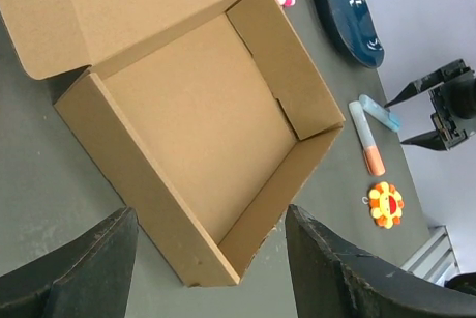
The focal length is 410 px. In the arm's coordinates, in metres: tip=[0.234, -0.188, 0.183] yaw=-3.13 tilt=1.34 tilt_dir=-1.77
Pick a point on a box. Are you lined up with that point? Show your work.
Box: at (200, 106)
Where the gripper would land if it went straight down: (42, 264)
Error right in the image ≈ 0.128 m
Error up in the image ≈ 0.167 m
Image right, in the arm's axes = (cos(yaw), sin(yaw)) = (cos(-3.13), sin(-3.13)) = (-1.000, -0.012)
Image up, in the arm's axes = (-sin(yaw), cos(yaw)) = (0.012, -1.000)
Move = error right · image right + error up · image up = 0.128 · (-1.000, -0.012) + 0.167 · (0.012, -1.000) = (-0.126, -0.169) m
New position = tip + move = (0.234, -0.188) + (-0.126, -0.169) = (0.108, -0.357) m
Length of the move = √((-0.126)² + (-0.169)²) = 0.211 m
Lined up (within 0.02 m)? 0.211 ≥ 0.02, so no
